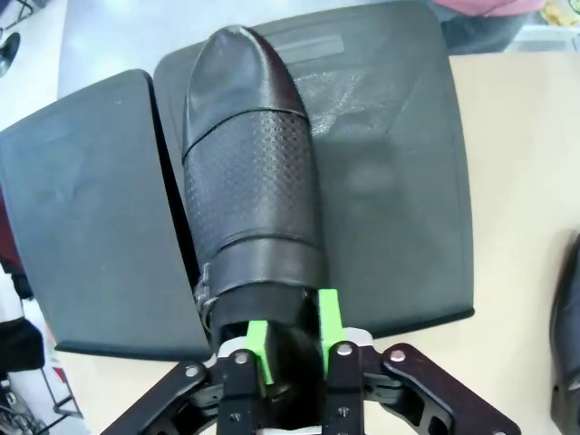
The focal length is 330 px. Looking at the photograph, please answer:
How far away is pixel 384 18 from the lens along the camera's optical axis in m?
0.192

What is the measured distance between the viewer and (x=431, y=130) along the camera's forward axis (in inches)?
8.26

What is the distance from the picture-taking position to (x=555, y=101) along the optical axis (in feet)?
0.912

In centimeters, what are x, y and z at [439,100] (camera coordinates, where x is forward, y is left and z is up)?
(20.3, -10.3, 8.6)

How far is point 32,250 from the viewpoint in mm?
266

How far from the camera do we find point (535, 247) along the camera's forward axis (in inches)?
11.41

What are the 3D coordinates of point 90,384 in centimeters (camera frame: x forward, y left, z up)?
(36.4, 28.5, -22.8)

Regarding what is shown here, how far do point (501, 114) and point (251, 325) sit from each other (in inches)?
12.94

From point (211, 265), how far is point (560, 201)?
366 mm

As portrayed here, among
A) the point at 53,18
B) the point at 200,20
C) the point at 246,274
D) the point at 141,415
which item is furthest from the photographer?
the point at 53,18

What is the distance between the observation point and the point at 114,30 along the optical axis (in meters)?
1.367

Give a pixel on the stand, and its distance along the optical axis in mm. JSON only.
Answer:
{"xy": [390, 180], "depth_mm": 222}

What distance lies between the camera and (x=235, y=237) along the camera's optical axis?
160mm

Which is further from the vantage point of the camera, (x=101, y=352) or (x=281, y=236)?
(x=101, y=352)

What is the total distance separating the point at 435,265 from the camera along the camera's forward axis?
23.7 centimetres

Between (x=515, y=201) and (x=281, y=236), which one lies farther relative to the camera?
(x=515, y=201)

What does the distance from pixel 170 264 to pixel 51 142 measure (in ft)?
0.521

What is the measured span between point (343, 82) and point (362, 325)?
0.607 ft
